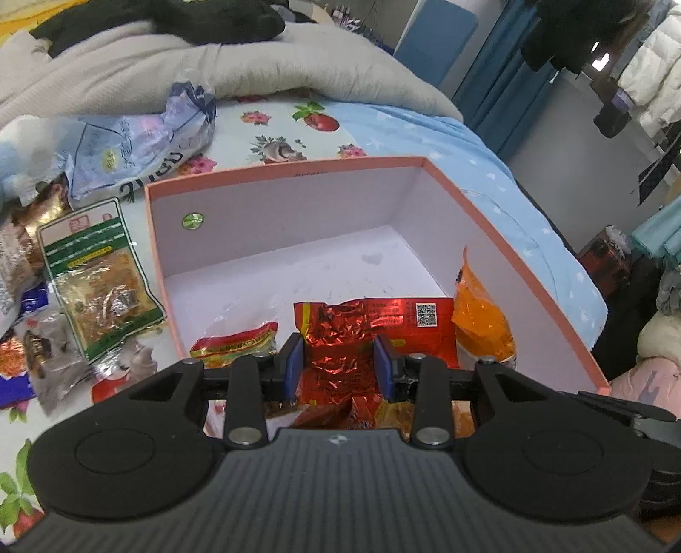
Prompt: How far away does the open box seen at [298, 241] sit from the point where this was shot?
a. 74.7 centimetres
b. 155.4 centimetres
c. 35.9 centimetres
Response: c. 35.9 centimetres

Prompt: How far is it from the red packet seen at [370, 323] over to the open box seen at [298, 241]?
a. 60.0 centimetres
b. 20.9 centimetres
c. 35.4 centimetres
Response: b. 20.9 centimetres

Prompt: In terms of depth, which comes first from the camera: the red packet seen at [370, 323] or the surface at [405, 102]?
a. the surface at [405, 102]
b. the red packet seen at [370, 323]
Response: b. the red packet seen at [370, 323]

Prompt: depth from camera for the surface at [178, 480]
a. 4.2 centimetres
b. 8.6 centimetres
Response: a. 4.2 centimetres

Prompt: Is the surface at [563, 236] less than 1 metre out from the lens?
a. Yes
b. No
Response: b. No

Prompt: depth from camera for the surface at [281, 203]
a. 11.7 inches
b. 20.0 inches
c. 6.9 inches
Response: a. 11.7 inches

